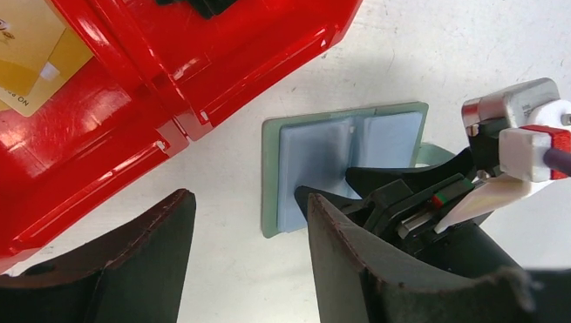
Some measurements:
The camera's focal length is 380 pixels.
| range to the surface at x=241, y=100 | 22.3 centimetres |
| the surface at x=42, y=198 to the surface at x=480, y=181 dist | 23.1 centimetres |
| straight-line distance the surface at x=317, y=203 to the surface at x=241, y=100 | 11.3 centimetres |
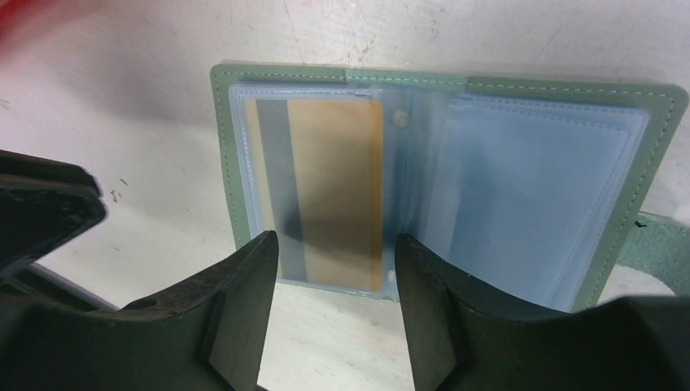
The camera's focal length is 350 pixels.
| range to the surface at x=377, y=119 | 12.9 centimetres |
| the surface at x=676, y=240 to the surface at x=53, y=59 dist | 28.0 centimetres |
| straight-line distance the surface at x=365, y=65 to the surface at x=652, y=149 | 9.5 centimetres |
